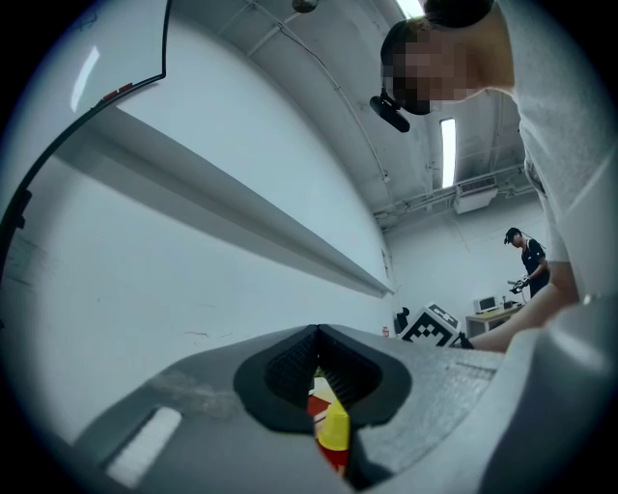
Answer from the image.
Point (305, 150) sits 39in from the camera.
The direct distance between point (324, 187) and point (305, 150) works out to 13in.
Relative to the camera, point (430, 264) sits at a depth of 103in.
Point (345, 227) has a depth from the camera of 47in.
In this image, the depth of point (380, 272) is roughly 78in.
